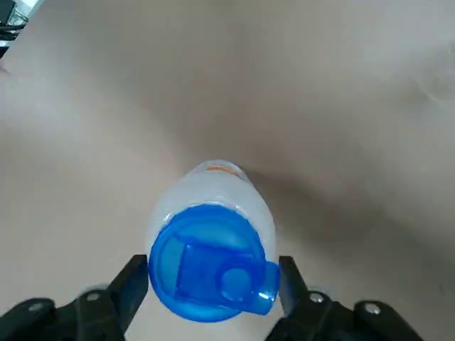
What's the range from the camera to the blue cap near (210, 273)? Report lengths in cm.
Looking through the camera, the blue cap near (210, 273) is about 13.3cm away.
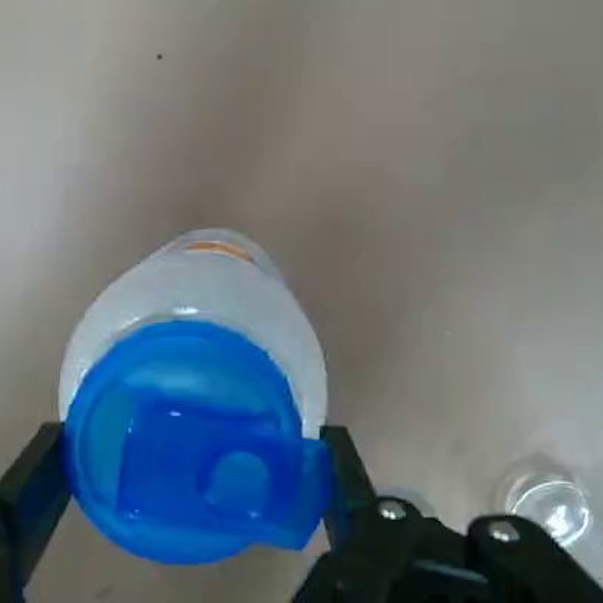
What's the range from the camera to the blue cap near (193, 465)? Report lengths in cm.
Looking through the camera, the blue cap near (193, 465) is about 13.6cm away.
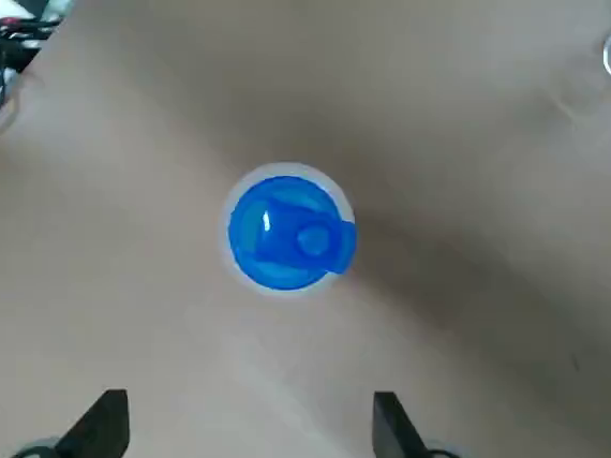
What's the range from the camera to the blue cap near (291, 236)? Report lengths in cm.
Looking through the camera, the blue cap near (291, 236) is about 21.3cm away.
